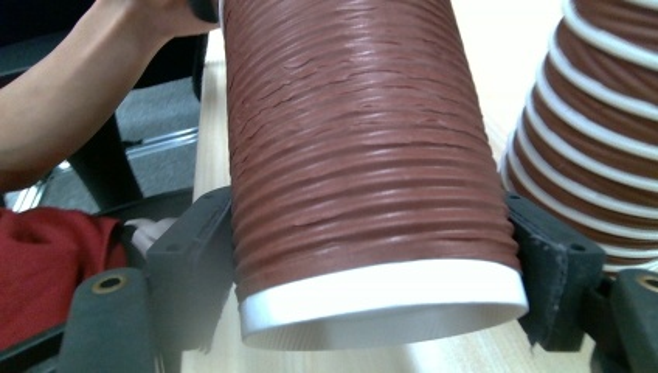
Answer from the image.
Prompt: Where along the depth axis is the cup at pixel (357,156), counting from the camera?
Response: 5.8 centimeters.

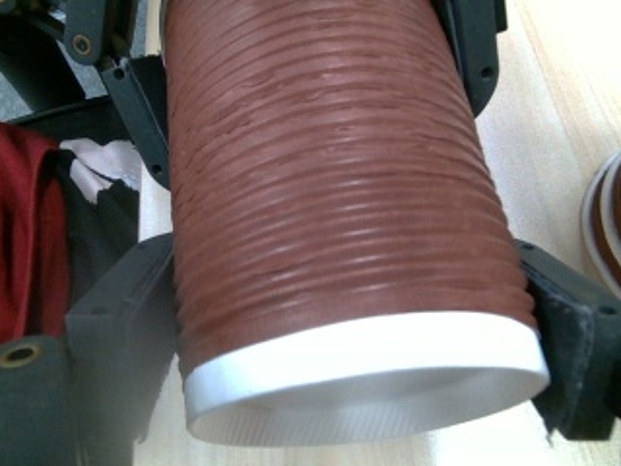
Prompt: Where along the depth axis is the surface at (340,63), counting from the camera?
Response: 6.7 centimeters.

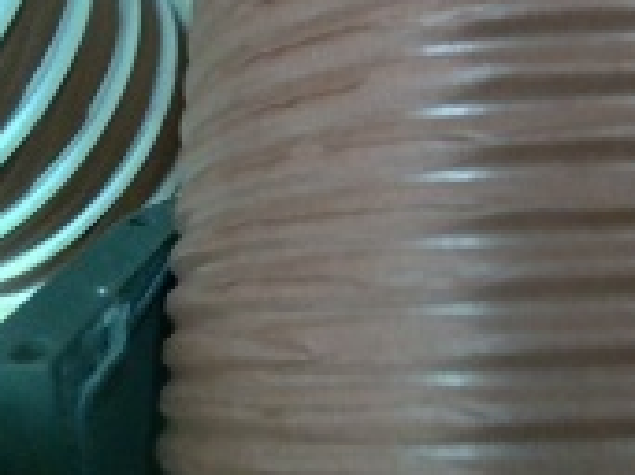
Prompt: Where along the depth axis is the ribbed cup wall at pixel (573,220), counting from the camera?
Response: 5.1 centimeters.

